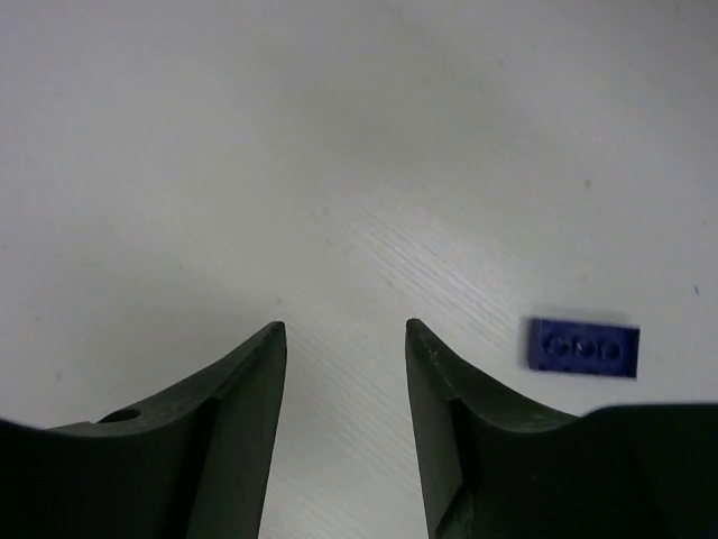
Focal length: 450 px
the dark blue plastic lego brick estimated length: 6.6 centimetres.
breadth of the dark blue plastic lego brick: 3.0 centimetres.
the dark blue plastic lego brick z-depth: 26.1 centimetres.
